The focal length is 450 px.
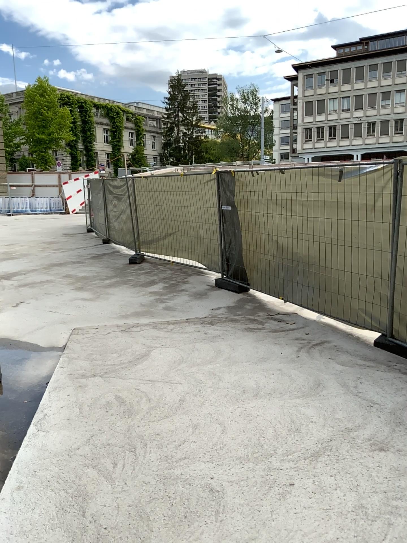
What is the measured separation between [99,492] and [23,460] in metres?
0.61

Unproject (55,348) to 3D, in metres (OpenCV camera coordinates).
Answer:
(-1.59, 0.83, 4.81)

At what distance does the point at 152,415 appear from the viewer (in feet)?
10.5

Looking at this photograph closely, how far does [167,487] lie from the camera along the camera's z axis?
2361mm

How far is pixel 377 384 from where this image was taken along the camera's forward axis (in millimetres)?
3672

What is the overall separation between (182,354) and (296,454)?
2047 millimetres

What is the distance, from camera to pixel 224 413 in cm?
321

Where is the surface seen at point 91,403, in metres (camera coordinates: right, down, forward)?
(-0.87, 1.02, 3.45)

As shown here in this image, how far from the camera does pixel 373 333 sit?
4992 mm

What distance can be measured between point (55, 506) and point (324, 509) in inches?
51.9

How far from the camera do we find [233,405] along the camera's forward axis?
335 cm

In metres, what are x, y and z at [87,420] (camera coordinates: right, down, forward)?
(-0.83, 1.05, 3.18)

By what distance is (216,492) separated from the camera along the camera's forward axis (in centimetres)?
232

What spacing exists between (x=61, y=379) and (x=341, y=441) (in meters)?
2.40

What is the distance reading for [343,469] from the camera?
2.51 metres

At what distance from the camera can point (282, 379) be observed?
382cm
